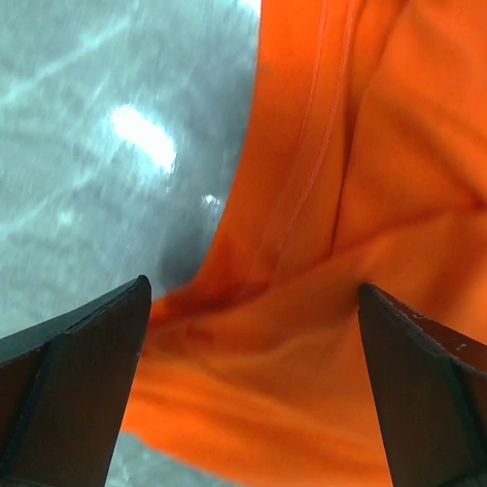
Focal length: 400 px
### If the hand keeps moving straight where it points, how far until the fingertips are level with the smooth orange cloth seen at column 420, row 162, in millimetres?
~22 millimetres

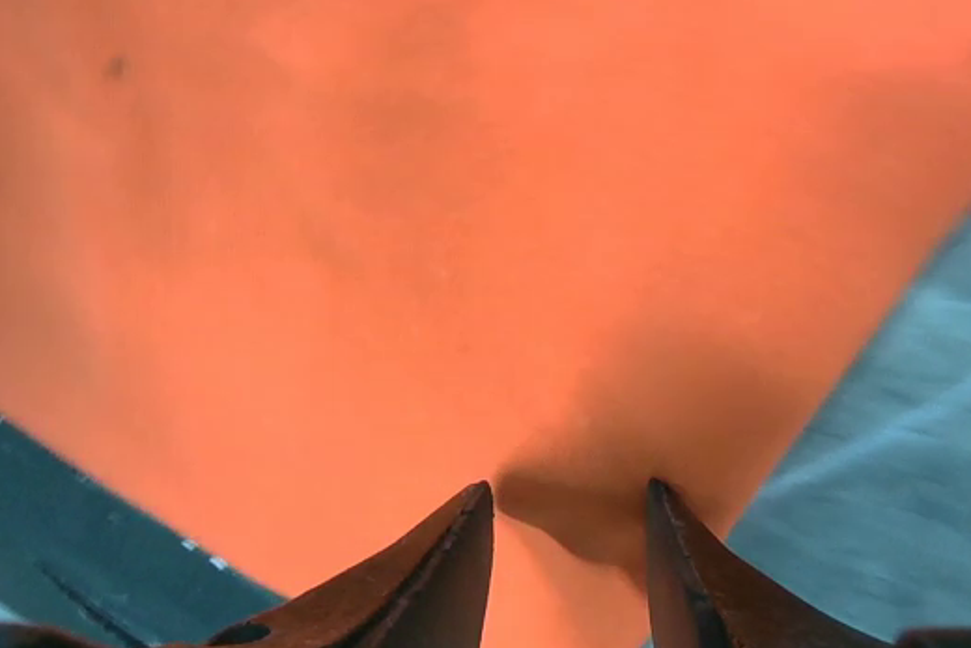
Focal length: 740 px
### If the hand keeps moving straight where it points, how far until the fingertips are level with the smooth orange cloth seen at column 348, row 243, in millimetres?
~38 millimetres

